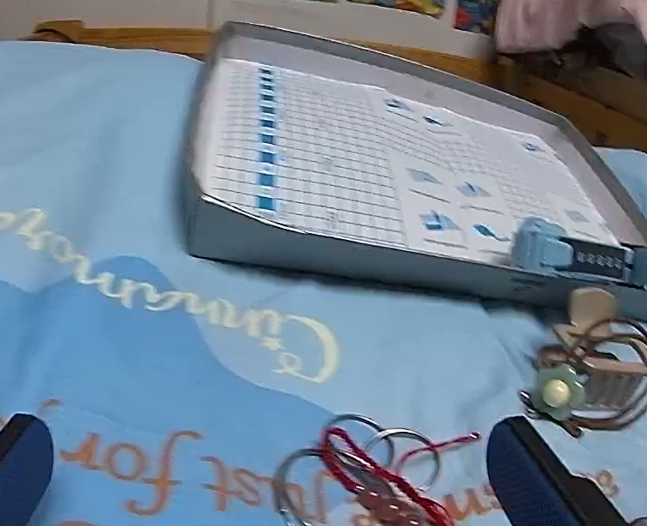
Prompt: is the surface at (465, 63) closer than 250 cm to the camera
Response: Yes

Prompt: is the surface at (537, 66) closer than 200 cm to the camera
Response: Yes

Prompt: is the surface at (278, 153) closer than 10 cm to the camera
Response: No

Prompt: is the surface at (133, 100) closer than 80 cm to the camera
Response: Yes

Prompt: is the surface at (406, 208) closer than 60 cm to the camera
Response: Yes

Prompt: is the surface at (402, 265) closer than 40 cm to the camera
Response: Yes

